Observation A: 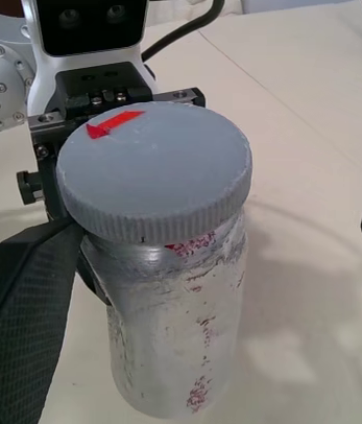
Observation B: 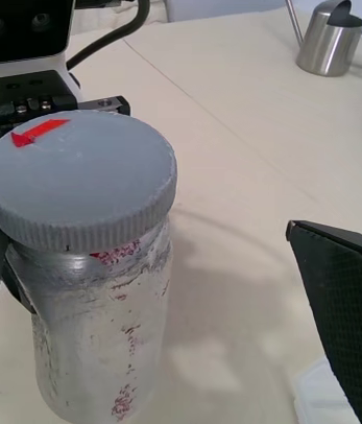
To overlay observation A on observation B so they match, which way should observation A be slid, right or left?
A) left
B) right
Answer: A
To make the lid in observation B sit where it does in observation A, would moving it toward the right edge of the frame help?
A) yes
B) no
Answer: A
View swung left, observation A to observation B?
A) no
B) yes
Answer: A
